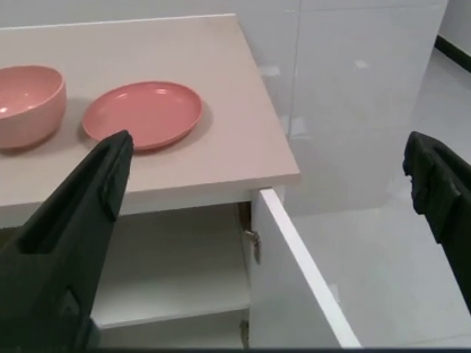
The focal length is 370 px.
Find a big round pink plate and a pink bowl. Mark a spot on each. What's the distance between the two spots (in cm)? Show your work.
Big round pink plate: pixel (153, 108), depth ≈ 56.8 cm
Pink bowl: pixel (23, 96), depth ≈ 54.1 cm
Offset in the image plane ≈ 18.6 cm
Depth offset = 56.8 - 54.1 = 2.7 cm
Straight-line distance = √(offset in the image plane² + depth offset²) = √(18.6² + 2.7²) = 18.8 cm
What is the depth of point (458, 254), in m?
0.10
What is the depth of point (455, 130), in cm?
163.2
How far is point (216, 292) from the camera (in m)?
0.72
